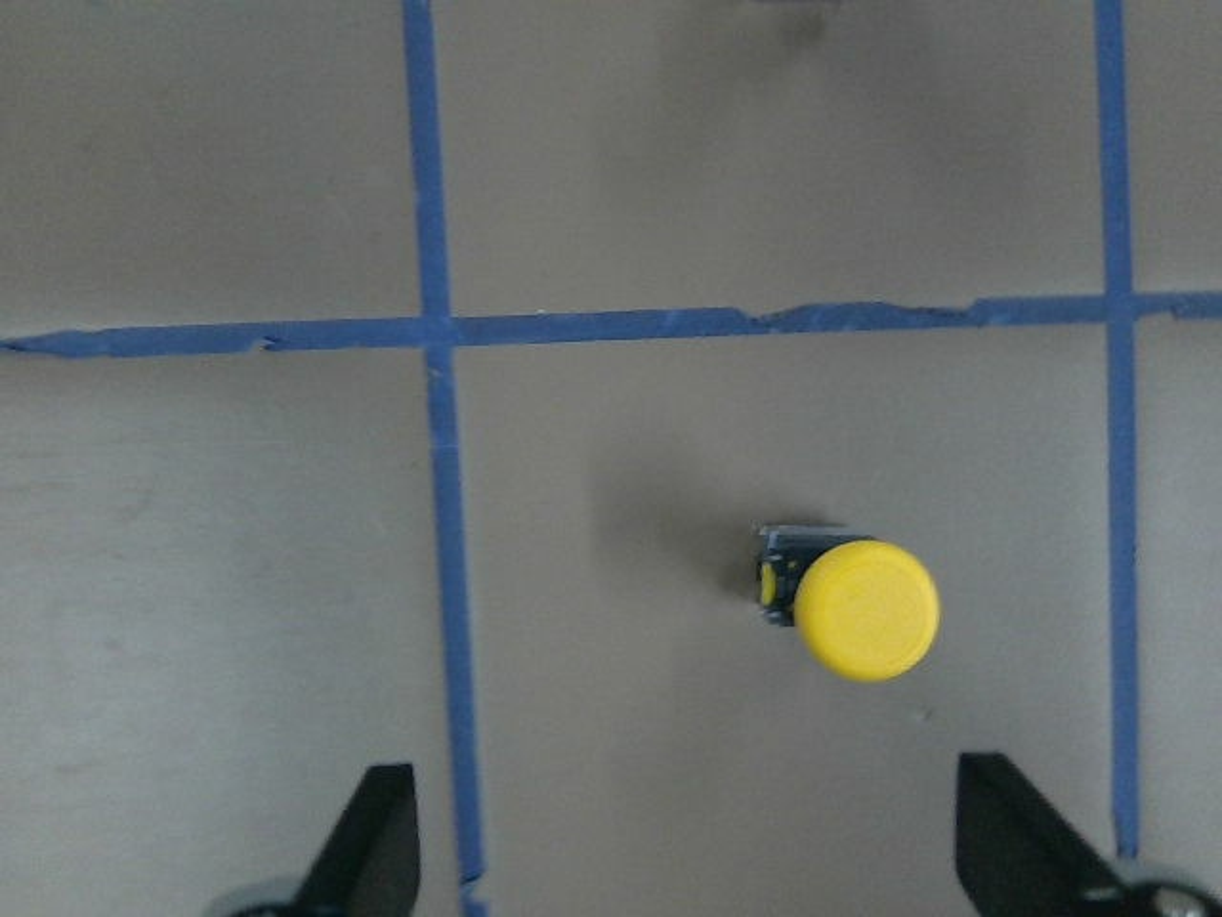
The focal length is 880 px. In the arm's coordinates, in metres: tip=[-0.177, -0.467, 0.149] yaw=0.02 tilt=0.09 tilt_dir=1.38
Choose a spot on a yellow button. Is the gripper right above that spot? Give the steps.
Yellow button: pixel (867, 597)
Spot straight below the gripper: (643, 623)
Gap right in the image ≈ 0.057 m
Gap up in the image ≈ 0.020 m
Image right, in the arm's axes = (cos(yaw), sin(yaw)) = (cos(0.02), sin(0.02)) = (1.000, 0.020)
Image up, in the arm's axes = (-sin(yaw), cos(yaw)) = (-0.020, 1.000)
Move = gap right · image right + gap up · image up = 0.057 · (1.000, 0.020) + 0.020 · (-0.020, 1.000) = (0.057, 0.021) m
Goal = tip + move = (-0.177, -0.467) + (0.057, 0.021) = (-0.120, -0.446) m
Distance to move = √(0.057² + 0.021²) = 0.061 m
Lined up (within 0.02 m)? 0.061 ≥ 0.02, so no
